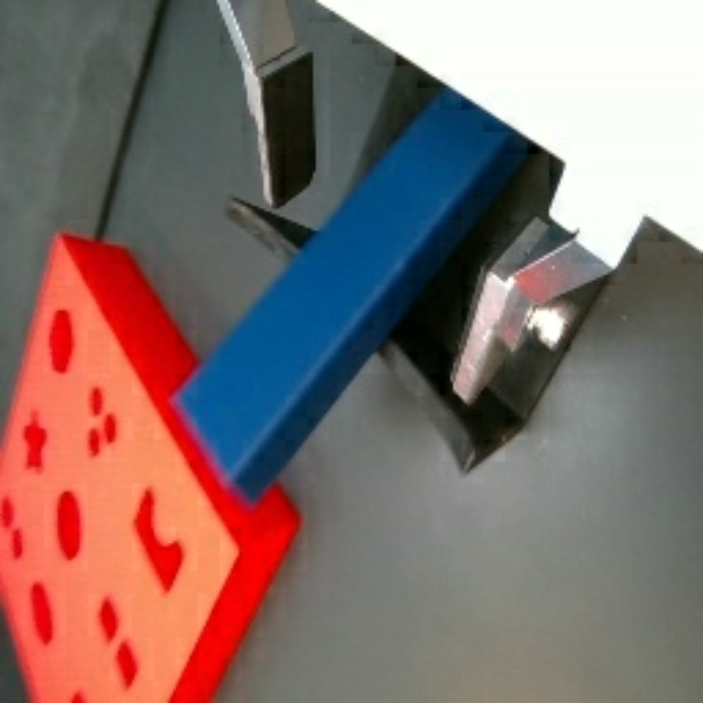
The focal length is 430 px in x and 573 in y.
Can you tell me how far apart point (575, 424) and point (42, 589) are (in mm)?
380

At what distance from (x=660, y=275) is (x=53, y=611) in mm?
391

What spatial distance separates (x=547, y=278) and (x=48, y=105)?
0.37 meters

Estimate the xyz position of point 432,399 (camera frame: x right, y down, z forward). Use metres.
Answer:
(0.029, 0.011, 0.138)

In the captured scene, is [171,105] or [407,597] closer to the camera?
[407,597]

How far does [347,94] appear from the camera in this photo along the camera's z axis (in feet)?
0.76

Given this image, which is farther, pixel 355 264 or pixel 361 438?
pixel 361 438

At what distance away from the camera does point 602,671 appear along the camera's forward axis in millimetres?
166

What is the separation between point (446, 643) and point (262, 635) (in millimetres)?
120

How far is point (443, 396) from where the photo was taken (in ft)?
0.46

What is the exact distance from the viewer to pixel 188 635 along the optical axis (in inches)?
8.82

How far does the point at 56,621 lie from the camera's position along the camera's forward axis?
303mm

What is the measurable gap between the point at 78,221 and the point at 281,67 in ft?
1.00

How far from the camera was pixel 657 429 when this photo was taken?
157 millimetres

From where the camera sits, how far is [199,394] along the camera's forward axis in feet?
0.44

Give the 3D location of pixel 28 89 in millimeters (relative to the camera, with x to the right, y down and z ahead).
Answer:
(-232, -147, 315)

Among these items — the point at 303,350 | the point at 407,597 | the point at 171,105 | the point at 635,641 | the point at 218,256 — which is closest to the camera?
the point at 303,350

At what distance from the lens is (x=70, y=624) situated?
0.29m

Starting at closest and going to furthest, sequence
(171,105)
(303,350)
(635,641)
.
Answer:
(303,350), (635,641), (171,105)

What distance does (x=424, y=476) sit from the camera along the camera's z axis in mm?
207

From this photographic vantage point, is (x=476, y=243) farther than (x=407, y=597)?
No

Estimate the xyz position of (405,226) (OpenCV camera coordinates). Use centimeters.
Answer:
(2.1, -3.2, 14.4)

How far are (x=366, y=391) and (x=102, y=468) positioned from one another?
174mm
